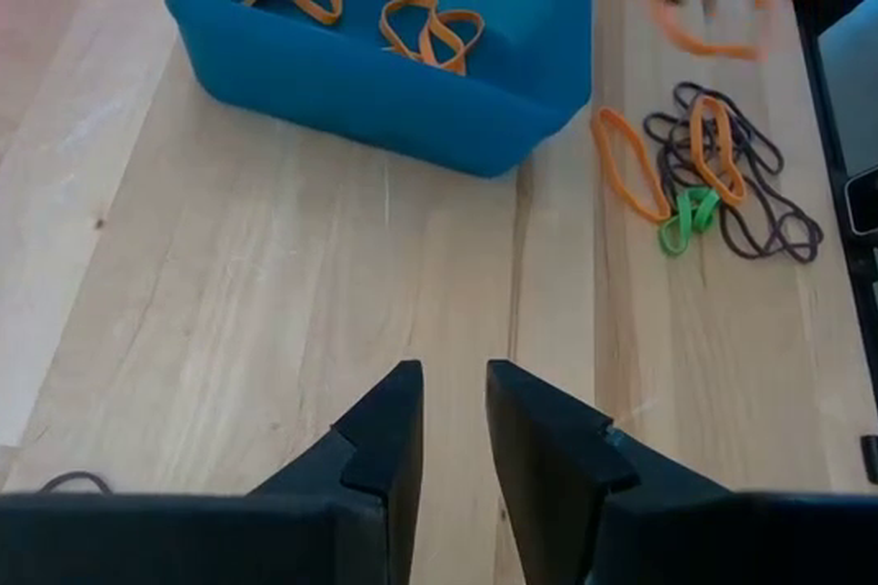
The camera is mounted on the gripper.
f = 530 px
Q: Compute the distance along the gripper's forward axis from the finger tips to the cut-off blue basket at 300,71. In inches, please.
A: 5.9 inches.
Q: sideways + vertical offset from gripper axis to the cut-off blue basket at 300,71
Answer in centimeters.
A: 5.6 centimeters left, 7.0 centimeters up.
